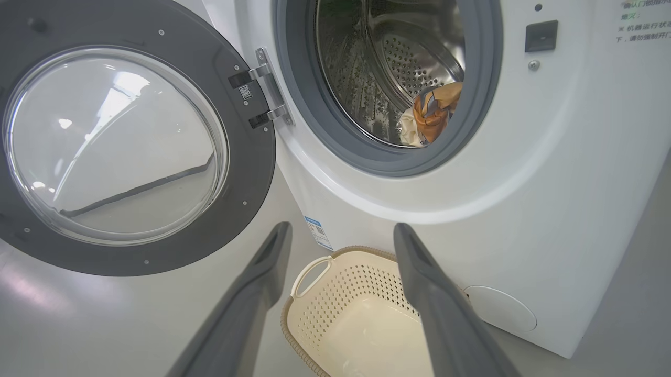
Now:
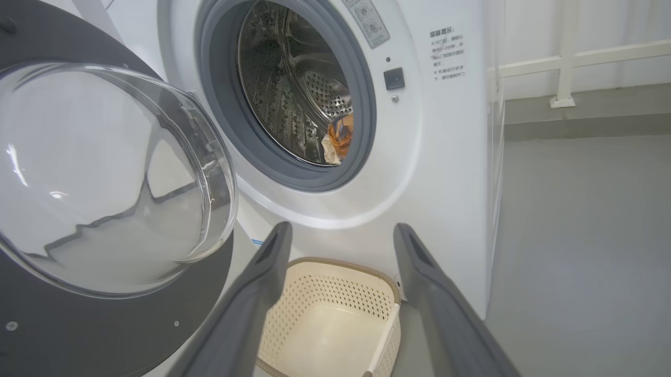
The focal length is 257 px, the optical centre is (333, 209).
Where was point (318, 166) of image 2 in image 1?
[393, 147]
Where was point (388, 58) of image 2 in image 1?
[538, 6]
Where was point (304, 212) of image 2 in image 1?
[371, 198]
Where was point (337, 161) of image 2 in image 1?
[417, 143]
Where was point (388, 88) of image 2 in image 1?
[527, 49]
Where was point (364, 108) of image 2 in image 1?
[482, 75]
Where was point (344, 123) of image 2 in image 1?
[436, 97]
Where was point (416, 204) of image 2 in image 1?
[527, 210]
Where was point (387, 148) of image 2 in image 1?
[501, 132]
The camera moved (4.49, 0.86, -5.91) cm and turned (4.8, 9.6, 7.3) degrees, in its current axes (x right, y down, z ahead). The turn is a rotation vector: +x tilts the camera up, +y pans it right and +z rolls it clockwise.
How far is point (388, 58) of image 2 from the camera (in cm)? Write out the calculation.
Match in image 1: (538, 6)
Lens distortion: too large to triangulate
Depth by eye ≈ 28.7 cm
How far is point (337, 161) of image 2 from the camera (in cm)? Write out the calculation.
Match in image 1: (417, 143)
Lens distortion: small
Corrected for the turn = (417, 143) rotated by (-4.8, -9.6, -7.3) degrees = (363, 161)
Parallax in x = 363 - 337 = 26 px
Pixels from centre = 363 - 333 = 30 px
Depth = (focal length × move right - pixels from centre × move ahead) / parallax = (257 × 4.49 - 30 × (-5.91)) / 26 = (1153.93 - (-177.3)) / 26 = 1331.23 / 26 = 51.2 cm
